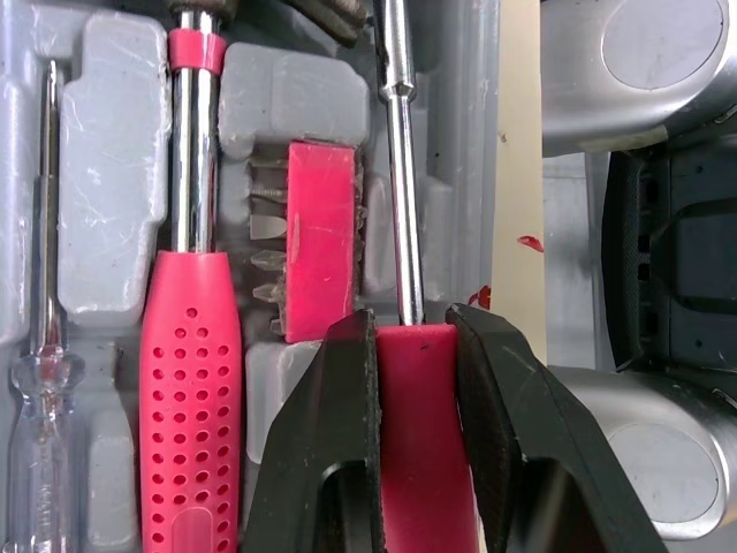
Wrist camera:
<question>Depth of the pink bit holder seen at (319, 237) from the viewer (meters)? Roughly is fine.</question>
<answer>That's 0.10 meters.</answer>
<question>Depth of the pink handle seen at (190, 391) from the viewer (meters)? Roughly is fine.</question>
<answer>That's 0.10 meters.</answer>
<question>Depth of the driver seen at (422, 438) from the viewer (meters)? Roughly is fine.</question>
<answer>That's 0.08 meters.</answer>
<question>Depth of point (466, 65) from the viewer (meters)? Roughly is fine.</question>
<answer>That's 0.11 meters.</answer>
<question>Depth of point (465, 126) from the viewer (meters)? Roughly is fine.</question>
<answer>That's 0.11 meters.</answer>
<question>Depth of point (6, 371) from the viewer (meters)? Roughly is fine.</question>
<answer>That's 0.09 meters.</answer>
